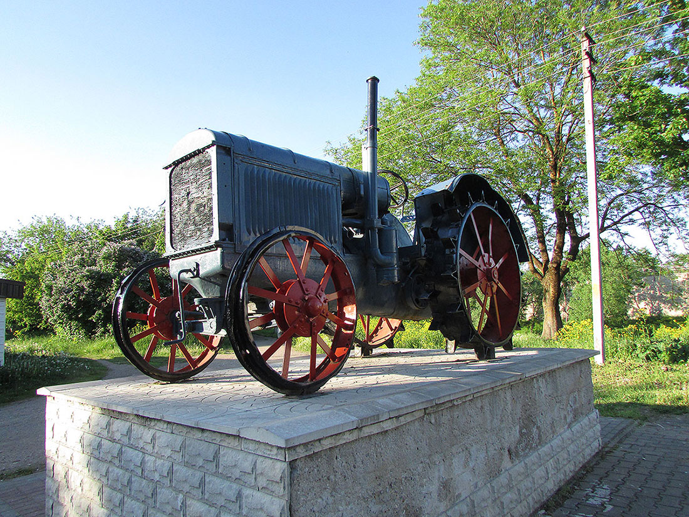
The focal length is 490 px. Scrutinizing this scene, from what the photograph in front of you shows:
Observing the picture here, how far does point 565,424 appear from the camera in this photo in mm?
4938

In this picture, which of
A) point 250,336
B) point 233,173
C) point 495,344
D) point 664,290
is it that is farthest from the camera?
point 664,290

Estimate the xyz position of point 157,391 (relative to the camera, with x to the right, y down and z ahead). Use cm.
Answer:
(-136, 97, 355)

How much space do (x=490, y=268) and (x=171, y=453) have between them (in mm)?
3420

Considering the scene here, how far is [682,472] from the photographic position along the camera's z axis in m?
4.63

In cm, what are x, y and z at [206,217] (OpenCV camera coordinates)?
(-94, -28, 330)

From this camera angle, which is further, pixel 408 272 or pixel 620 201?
pixel 620 201

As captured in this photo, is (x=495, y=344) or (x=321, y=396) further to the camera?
(x=495, y=344)

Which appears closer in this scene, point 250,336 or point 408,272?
point 250,336

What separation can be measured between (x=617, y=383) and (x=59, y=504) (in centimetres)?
845

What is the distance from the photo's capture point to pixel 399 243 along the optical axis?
16.7 ft

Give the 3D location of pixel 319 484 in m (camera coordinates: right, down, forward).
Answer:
(-0.11, 1.01, 2.18)

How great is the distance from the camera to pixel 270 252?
3270 millimetres

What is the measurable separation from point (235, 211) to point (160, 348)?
37.7ft

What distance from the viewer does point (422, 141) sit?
49.5ft

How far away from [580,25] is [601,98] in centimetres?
232

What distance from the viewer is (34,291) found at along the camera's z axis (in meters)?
26.6

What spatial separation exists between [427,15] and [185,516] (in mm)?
17527

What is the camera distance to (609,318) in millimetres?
20078

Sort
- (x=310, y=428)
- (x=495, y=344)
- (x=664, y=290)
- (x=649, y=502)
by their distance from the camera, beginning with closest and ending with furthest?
(x=310, y=428) < (x=649, y=502) < (x=495, y=344) < (x=664, y=290)

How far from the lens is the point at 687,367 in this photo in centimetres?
911

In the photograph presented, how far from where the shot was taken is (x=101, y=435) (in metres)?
3.17

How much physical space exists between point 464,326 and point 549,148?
452 inches
